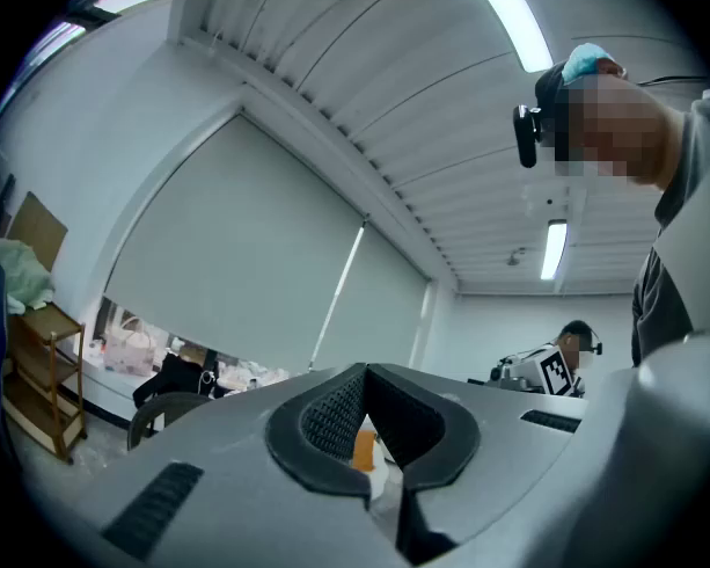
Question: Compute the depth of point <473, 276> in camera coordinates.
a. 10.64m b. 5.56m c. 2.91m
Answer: c

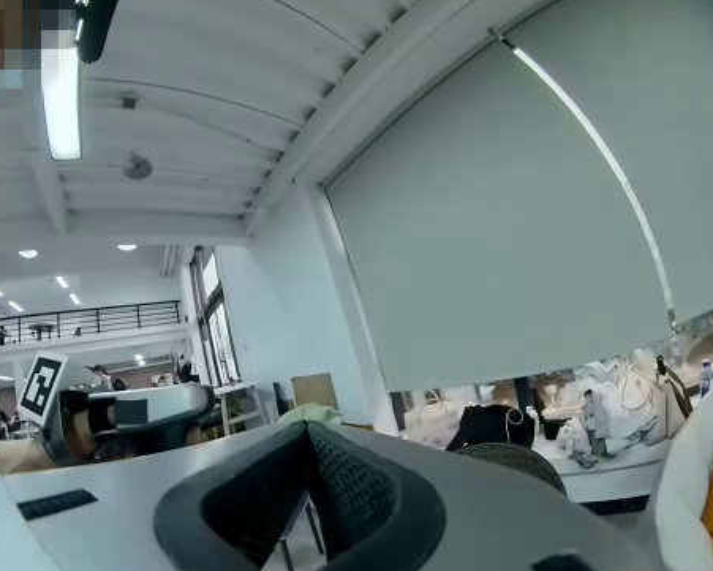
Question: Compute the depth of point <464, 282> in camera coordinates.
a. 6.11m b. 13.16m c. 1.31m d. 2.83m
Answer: c

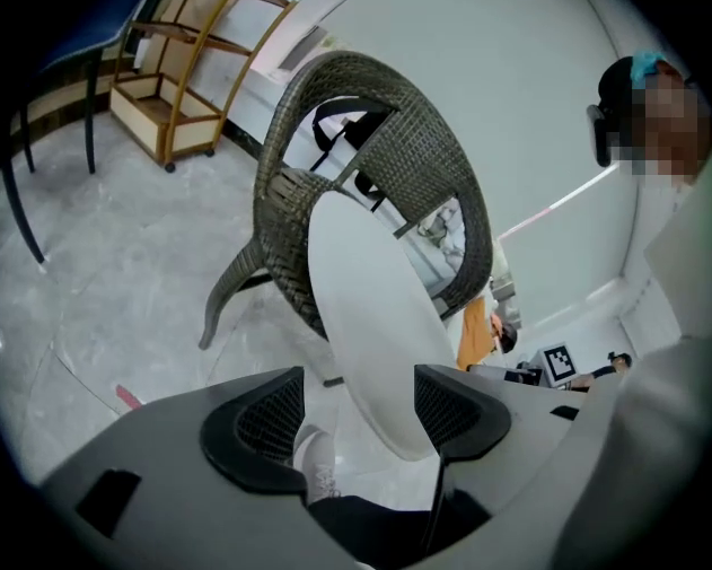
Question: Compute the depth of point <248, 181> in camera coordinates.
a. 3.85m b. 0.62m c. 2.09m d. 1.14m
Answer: b

